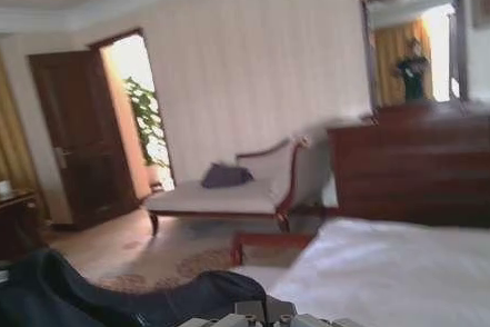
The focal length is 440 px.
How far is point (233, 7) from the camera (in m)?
3.86
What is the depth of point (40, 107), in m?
4.59
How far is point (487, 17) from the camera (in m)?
2.88
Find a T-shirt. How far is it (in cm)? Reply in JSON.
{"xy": [412, 67], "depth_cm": 320.6}
